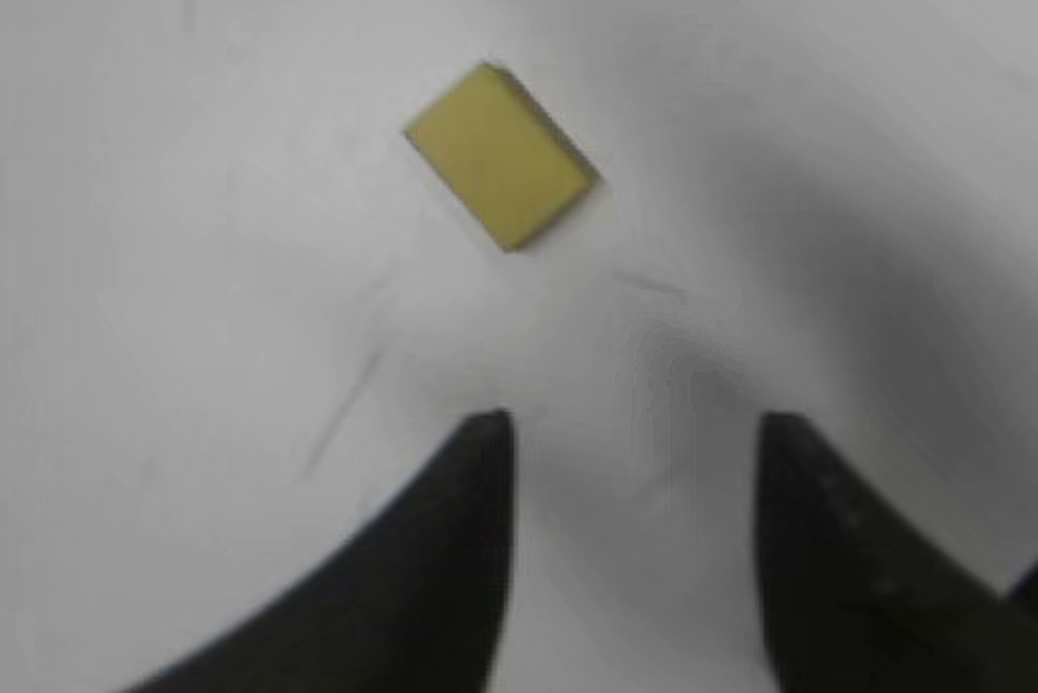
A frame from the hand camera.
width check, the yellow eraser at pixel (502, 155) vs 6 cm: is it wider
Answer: No.
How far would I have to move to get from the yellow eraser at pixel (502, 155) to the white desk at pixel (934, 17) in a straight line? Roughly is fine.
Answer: 9 cm.
